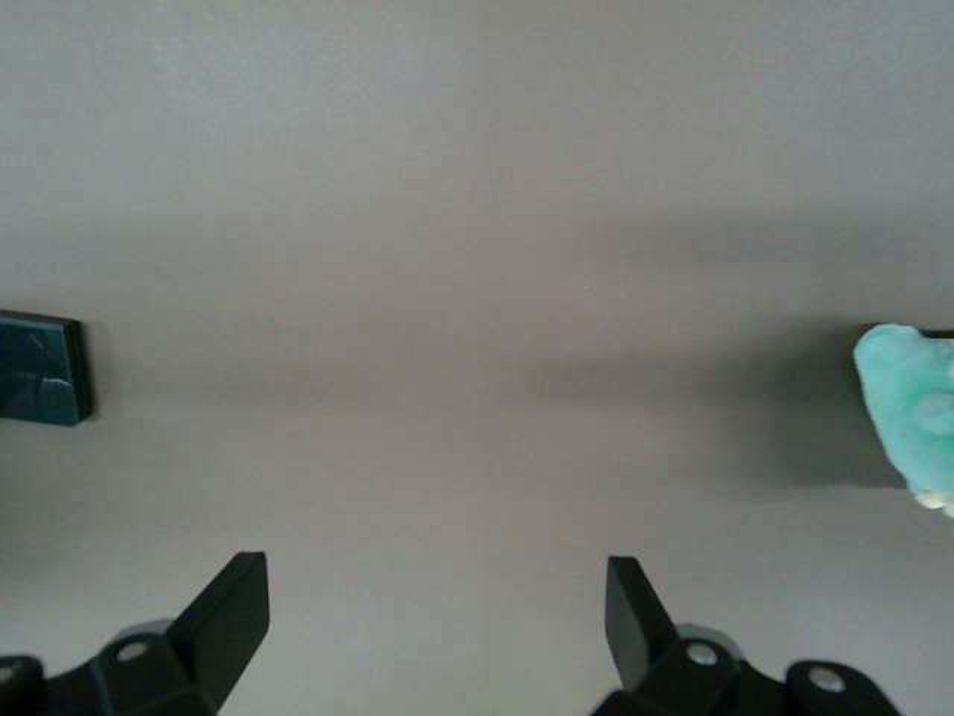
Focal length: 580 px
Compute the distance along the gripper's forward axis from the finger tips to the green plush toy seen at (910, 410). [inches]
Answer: 6.6 inches in the pointing direction.
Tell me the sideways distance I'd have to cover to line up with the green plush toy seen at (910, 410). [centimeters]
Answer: 26.3 centimeters right, roughly.
